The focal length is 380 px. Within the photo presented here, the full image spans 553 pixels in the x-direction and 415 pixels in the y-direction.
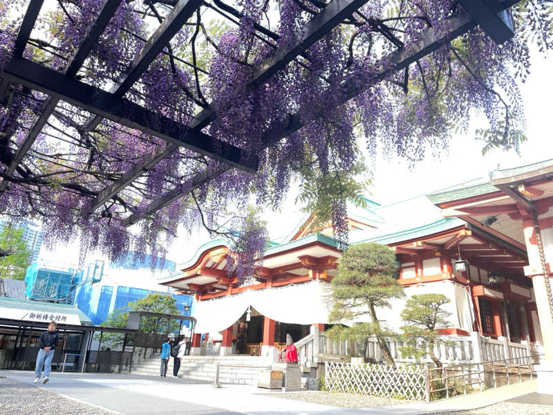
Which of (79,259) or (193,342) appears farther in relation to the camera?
(193,342)

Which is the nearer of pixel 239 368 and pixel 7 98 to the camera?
pixel 7 98

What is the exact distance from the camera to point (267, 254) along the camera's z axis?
13102mm

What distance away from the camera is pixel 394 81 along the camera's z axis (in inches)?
109

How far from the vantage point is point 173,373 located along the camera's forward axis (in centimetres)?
1341

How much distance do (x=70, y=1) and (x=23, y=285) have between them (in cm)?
2748

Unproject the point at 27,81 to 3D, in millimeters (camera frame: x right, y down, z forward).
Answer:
(-1574, -795, 2420)

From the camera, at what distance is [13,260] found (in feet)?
80.3

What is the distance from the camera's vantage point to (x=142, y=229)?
254 inches

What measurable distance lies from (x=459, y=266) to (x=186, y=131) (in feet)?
29.0

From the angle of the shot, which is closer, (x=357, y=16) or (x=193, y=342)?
(x=357, y=16)

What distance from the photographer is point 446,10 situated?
2.20 m

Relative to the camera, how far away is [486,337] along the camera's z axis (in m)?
10.6

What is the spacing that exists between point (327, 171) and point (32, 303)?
19.0 m

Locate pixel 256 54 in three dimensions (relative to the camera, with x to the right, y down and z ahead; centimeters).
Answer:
(-15, -114, 286)

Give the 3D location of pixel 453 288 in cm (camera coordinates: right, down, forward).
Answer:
(482, 219, 1039)

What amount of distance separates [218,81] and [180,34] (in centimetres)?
101

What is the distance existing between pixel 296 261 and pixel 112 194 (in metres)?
9.97

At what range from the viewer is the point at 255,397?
23.5 ft

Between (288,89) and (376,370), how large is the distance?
7.48m

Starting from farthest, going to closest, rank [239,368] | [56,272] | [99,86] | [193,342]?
[56,272] > [193,342] > [239,368] > [99,86]

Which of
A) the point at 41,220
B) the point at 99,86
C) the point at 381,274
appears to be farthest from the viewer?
the point at 381,274

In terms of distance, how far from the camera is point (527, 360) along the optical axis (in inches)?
475
